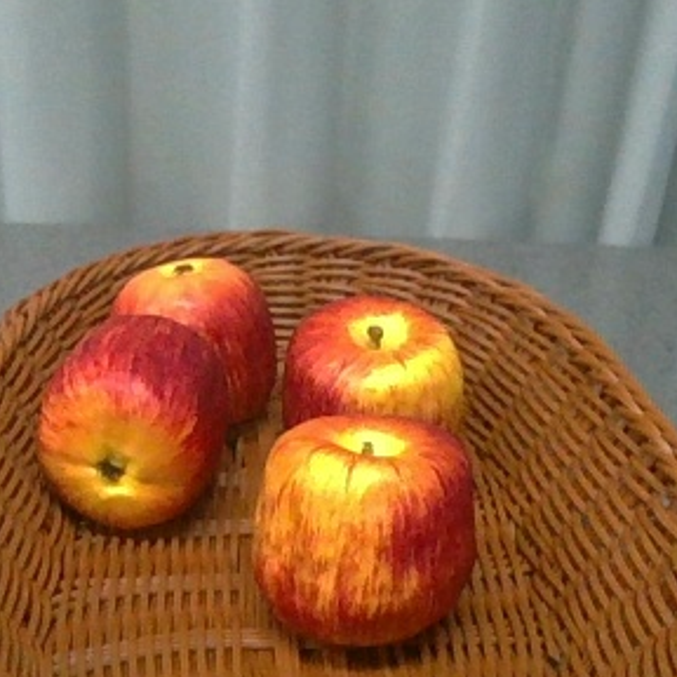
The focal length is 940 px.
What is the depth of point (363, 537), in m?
0.26
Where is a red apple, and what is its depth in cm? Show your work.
Position in the image: (370, 356)
Edge pixels: (287, 359), (460, 368)
Span in the image = √((460 - 287)² + (368 - 359)²) = 173 px
True span ≈ 6.4 cm
Distance = focal length × true span / span in the image = 940 × 6.4 / 173 = 34.8 cm
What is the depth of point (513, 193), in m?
0.66
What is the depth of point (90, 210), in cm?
67.9
